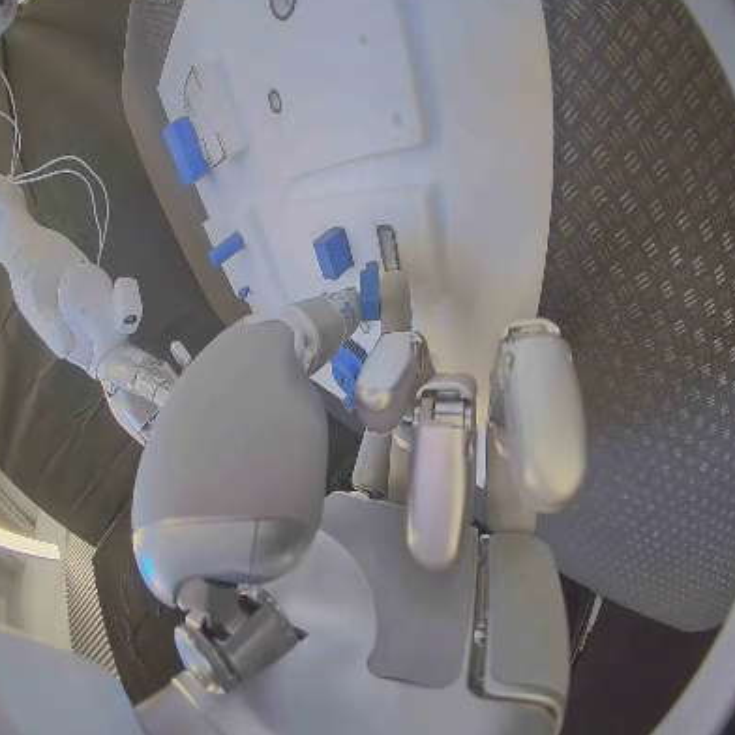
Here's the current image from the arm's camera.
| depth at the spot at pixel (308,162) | 125 millimeters |
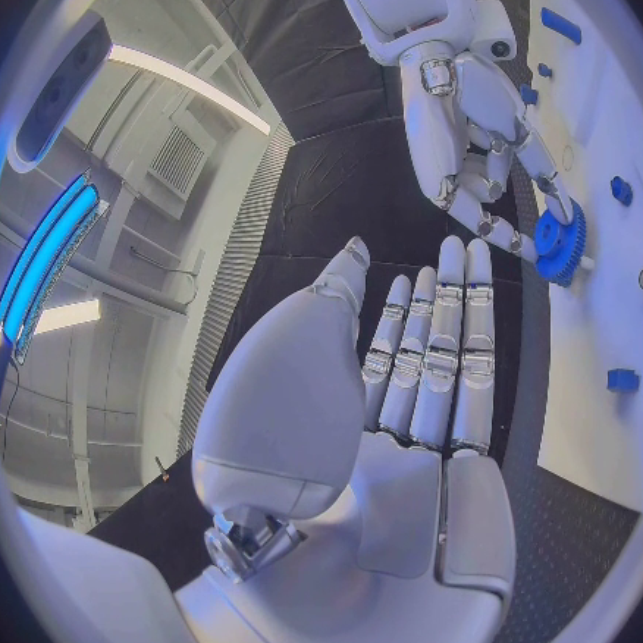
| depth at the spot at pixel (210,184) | 1761 millimeters |
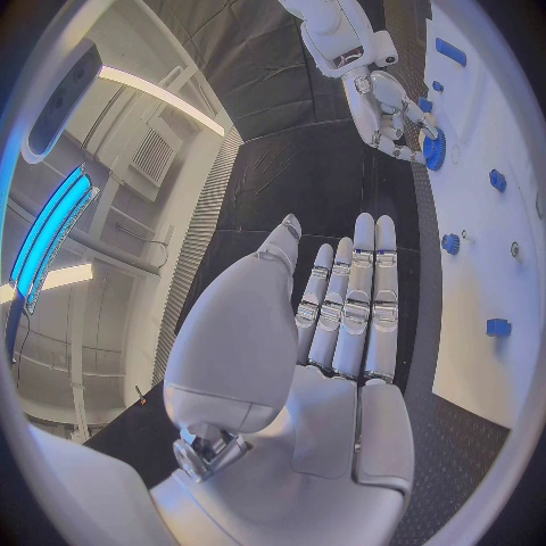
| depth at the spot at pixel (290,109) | 921 millimeters |
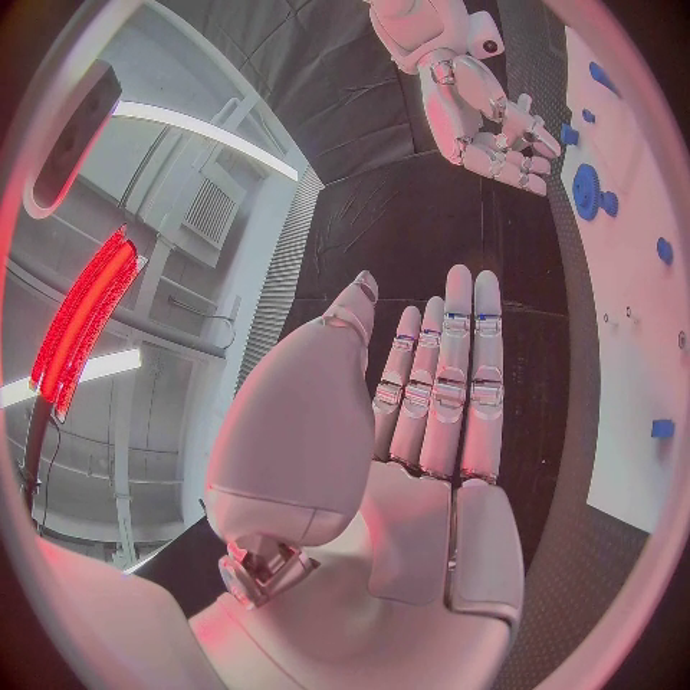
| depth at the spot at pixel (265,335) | 1237 millimeters |
